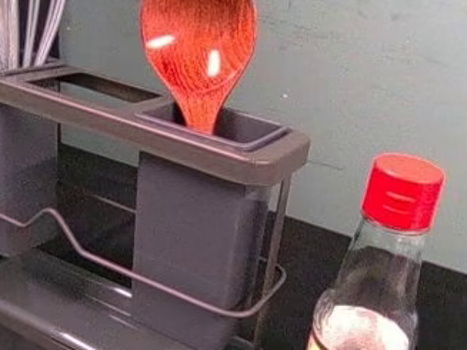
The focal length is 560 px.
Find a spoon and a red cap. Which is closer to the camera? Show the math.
Spoon: pixel (197, 19), depth: about 28.8 cm
Red cap: pixel (403, 185), depth: about 21.5 cm
Comparison: 21.5 < 28.8
Closer to the camera: red cap
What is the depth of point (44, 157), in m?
0.35
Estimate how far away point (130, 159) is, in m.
1.00
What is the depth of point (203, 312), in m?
0.28
